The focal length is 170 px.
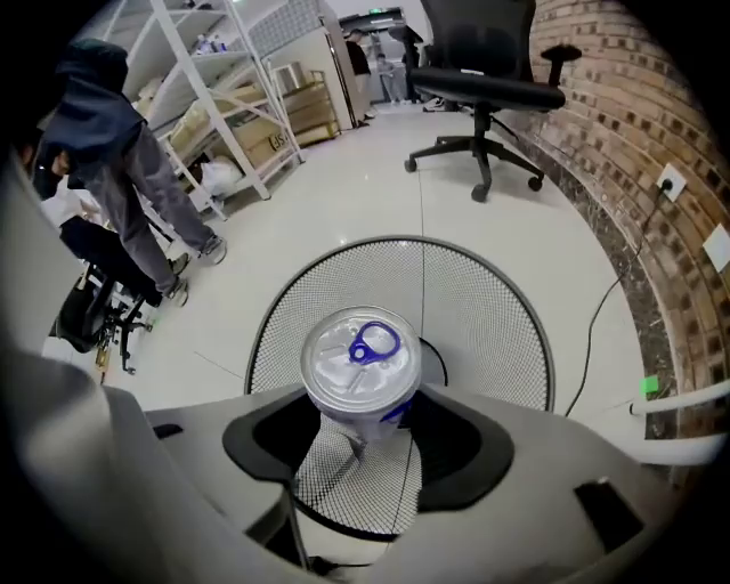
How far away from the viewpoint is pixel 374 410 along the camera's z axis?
69mm

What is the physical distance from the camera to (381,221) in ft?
1.939

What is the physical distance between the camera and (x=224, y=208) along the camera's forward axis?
1032 mm

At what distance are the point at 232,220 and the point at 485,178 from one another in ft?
4.873

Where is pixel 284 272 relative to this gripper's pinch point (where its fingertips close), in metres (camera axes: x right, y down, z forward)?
(-0.288, -0.138, 0.475)

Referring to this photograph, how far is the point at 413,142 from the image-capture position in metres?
0.983

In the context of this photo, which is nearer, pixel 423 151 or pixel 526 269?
pixel 526 269

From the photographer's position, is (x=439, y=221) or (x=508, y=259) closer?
(x=508, y=259)

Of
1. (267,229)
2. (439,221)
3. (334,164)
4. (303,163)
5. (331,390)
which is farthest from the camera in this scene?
(303,163)

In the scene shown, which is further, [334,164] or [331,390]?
[334,164]

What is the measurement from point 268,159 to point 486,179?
1.344 meters

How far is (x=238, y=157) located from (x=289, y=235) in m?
0.704

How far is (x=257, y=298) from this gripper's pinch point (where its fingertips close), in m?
0.592

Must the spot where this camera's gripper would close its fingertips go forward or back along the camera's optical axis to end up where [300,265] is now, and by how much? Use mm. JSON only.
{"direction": "forward", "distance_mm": 470}

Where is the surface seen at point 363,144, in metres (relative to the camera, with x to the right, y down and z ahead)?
(-0.028, -1.237, 1.140)

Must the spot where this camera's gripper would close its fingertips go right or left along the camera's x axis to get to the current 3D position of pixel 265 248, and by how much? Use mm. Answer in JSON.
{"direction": "left", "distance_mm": 446}

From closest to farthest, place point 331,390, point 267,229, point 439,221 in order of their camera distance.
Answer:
point 331,390 → point 439,221 → point 267,229

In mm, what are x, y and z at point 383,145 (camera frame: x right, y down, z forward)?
(126, -1110, 1031)

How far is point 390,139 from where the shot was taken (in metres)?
1.087

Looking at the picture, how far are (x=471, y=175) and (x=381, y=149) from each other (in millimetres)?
680

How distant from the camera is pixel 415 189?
653mm

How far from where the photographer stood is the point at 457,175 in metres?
0.662

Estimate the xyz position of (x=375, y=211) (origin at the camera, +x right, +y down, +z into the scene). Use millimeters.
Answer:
(36, -328, 630)

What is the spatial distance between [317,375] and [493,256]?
1.809 ft

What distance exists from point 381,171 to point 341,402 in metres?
1.023

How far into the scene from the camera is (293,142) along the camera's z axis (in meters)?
1.048

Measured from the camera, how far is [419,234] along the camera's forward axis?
1.725 feet
